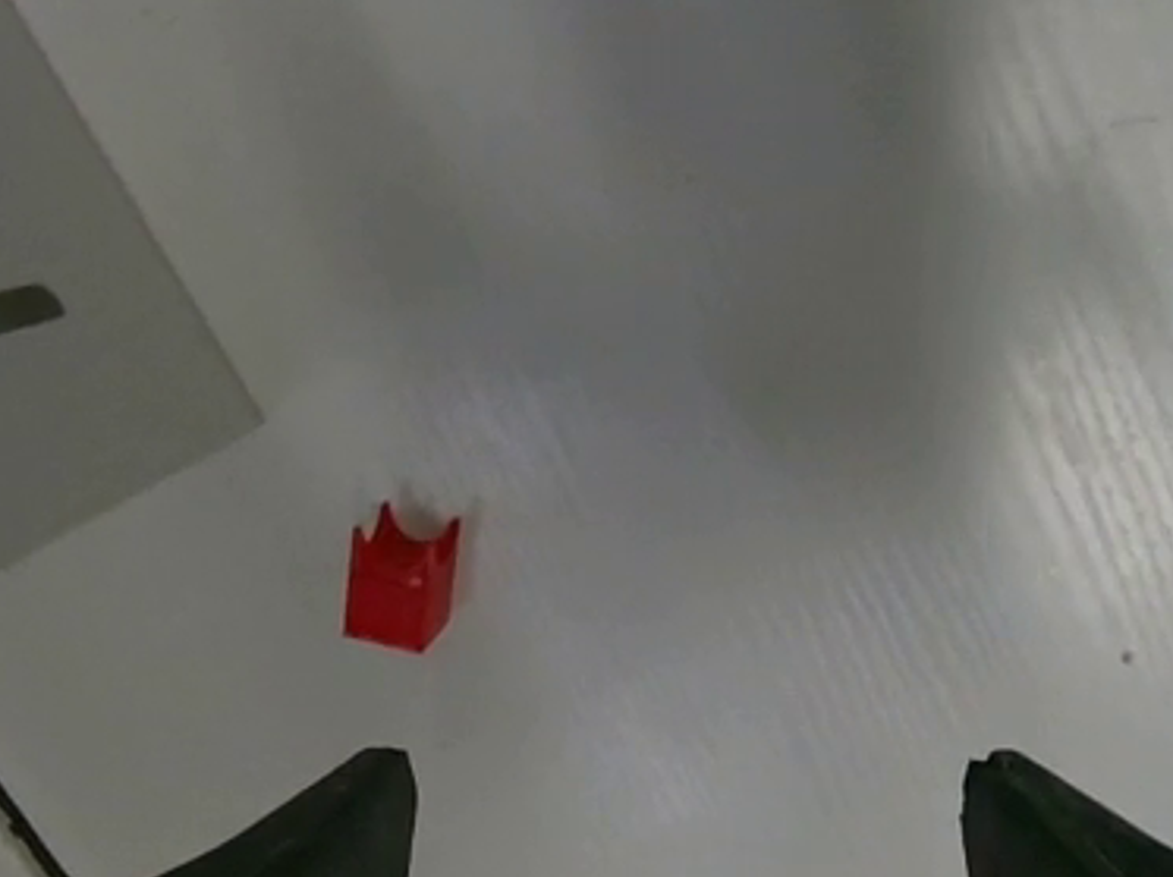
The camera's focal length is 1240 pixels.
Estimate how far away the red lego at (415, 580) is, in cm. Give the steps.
Physical size ≈ 1.9 cm
Edges: (351, 570), (453, 587)
Apparent size = sqrt((453 - 351)^2 + (587 - 570)^2) = 103 px
Distance = focal length * physical size / apparent size = 1240 * 1.9 / 103 = 22.9 cm
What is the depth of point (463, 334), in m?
0.224
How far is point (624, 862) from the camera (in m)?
0.264
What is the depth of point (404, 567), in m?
0.230
